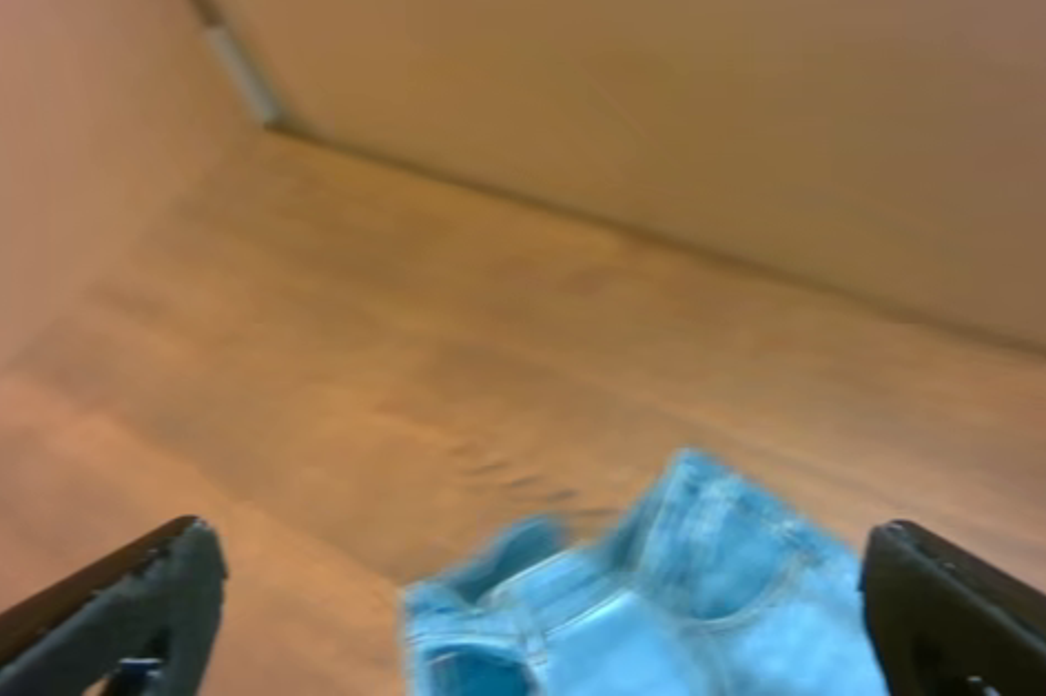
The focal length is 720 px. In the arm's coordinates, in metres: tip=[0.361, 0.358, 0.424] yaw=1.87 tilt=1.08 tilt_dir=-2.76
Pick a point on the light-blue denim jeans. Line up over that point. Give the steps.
Light-blue denim jeans: pixel (696, 606)
Spot straight below the gripper: below the image
Gap right in the image ≈ 0.042 m
Gap up in the image ≈ 0.097 m
Image right, in the arm's axes = (cos(yaw), sin(yaw)) = (cos(1.87), sin(1.87)) = (-0.295, 0.956)
Image up, in the arm's axes = (-sin(yaw), cos(yaw)) = (-0.956, -0.295)
Move = gap right × image right + gap up × image up = 0.042 × (-0.295, 0.956) + 0.097 × (-0.956, -0.295) = (-0.105, 0.012) m
Target = tip + move = (0.361, 0.358) + (-0.105, 0.012) = (0.256, 0.370) m
Length of the move = √((-0.105)² + 0.012²) = 0.106 m
Already lined up (within 0.02 m)? 0.106 ≥ 0.02, so no
